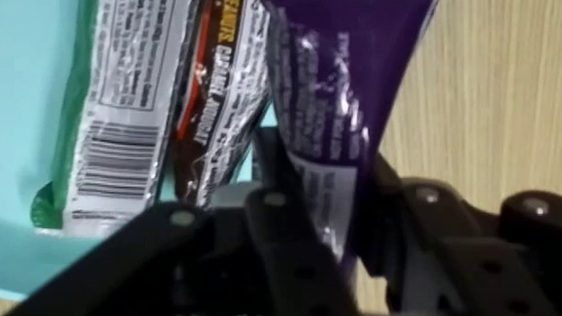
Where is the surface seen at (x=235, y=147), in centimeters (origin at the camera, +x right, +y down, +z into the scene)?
(-1.7, -0.4, 23.4)

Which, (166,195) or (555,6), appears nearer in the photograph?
(166,195)

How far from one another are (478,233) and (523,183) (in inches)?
9.56

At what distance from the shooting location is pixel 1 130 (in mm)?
235

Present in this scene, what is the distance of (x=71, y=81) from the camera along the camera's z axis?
0.220 m

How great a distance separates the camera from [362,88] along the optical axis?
13.3cm

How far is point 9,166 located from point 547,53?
0.772 ft

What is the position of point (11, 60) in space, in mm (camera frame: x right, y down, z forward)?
(-97, -35, 224)

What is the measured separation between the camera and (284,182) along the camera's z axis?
138 millimetres

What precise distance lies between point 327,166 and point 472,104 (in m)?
0.187

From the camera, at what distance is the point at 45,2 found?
0.715 ft

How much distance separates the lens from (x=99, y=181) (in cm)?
23.0

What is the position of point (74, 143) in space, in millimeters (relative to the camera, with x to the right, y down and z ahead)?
(-71, -5, 221)

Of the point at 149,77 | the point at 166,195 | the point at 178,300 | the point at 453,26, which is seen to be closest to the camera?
the point at 178,300

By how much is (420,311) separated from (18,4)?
171 mm

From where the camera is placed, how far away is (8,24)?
0.217 meters

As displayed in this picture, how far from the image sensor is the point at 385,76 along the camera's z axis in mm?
134

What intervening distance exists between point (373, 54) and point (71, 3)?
0.133 metres

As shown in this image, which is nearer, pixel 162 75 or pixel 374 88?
pixel 374 88

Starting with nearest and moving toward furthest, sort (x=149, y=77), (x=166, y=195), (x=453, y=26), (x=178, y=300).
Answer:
(x=178, y=300) → (x=149, y=77) → (x=166, y=195) → (x=453, y=26)

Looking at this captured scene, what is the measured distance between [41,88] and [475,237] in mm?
172

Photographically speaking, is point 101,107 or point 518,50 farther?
point 518,50

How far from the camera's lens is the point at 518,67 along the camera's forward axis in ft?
1.003
